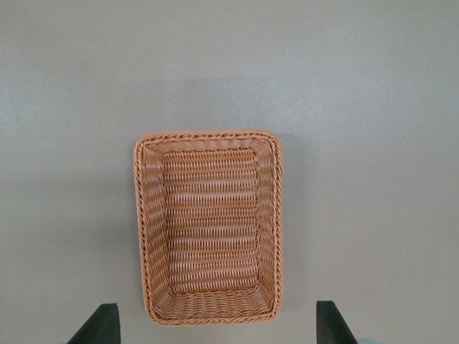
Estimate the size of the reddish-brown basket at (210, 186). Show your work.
Real size ≈ 33.8 cm
Opposite edges: (207, 132), (213, 323)
Apparent size = √((213 - 207)² + (323 - 132)²) = 191 px
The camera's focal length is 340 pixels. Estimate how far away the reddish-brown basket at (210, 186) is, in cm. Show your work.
Distance = focal length × real size / apparent size = 340 × 33.8 / 191 = 60.2 cm
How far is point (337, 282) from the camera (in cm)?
64.9
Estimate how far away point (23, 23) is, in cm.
57.2
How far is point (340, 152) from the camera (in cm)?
61.2
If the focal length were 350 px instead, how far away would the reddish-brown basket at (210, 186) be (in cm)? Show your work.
Distance = focal length × real size / apparent size = 350 × 33.8 / 191 = 61.9 cm
